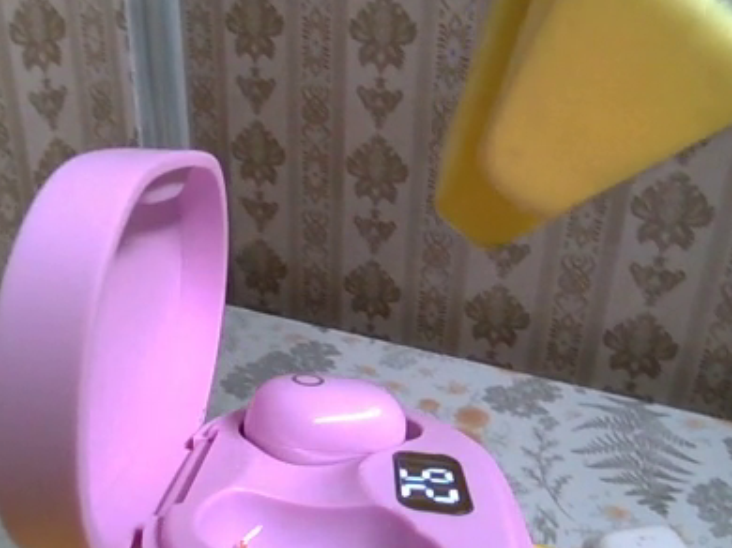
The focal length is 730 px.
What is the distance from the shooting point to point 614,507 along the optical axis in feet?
1.767

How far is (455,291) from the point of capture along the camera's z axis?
0.781 metres

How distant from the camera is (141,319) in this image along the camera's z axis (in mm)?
88

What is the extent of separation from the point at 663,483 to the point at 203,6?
0.633 m

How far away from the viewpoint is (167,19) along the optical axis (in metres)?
0.782

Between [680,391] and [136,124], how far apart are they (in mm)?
639

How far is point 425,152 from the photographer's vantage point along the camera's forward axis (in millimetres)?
738

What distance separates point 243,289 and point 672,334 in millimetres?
484

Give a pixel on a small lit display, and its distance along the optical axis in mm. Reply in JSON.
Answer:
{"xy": [432, 483], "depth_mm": 83}

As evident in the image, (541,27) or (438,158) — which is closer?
(541,27)

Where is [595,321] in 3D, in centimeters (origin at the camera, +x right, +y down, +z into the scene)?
(22.5, 4.8, 72.9)

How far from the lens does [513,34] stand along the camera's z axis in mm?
147

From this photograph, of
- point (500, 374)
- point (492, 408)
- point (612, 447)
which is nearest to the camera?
point (612, 447)

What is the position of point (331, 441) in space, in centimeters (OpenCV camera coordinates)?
(-0.4, 2.0, 8.8)

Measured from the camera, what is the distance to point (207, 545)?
67 mm

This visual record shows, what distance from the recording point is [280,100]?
78.0 cm

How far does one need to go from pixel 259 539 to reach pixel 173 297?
36 millimetres

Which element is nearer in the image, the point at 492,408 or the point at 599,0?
the point at 599,0
